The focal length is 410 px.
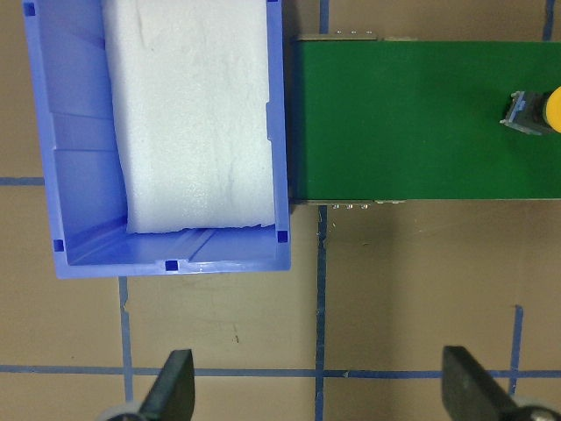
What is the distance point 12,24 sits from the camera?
43.9 centimetres

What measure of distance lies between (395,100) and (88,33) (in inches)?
11.90

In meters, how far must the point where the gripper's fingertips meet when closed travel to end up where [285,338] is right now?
0.35

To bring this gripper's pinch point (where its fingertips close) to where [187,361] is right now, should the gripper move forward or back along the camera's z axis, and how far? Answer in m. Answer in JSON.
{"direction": "back", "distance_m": 0.023}

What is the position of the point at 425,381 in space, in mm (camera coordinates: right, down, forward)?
(174, 211, 499)

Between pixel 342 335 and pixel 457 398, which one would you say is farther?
pixel 342 335

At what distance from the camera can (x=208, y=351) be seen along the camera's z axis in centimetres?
49.6

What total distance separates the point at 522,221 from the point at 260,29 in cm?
36.1

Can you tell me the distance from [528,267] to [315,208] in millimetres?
260

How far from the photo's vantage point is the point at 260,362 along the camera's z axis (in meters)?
0.50

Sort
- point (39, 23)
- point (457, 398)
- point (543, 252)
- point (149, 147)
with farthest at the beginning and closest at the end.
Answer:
1. point (543, 252)
2. point (149, 147)
3. point (39, 23)
4. point (457, 398)

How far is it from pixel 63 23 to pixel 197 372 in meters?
0.40

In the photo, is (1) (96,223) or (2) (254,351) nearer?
(1) (96,223)

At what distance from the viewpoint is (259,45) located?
406 mm

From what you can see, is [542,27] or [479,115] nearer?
[479,115]

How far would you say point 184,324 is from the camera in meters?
0.49

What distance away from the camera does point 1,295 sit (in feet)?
1.60

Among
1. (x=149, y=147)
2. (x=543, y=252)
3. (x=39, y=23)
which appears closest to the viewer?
(x=39, y=23)

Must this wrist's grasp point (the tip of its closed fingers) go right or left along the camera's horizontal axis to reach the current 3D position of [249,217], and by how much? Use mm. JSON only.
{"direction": "left", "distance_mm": 49}

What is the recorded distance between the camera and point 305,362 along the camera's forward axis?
497 millimetres

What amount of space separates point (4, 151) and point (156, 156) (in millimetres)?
191

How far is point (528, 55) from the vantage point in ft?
1.23

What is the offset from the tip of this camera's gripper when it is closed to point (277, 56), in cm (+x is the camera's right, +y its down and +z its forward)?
(-1.7, -18.2, 16.6)

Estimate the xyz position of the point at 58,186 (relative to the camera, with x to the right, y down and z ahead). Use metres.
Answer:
(-0.188, -0.020, 0.337)

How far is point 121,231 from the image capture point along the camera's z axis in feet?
1.42

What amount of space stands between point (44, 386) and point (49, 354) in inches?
1.76

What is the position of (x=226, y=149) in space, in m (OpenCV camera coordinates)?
(-0.060, -0.062, 0.420)
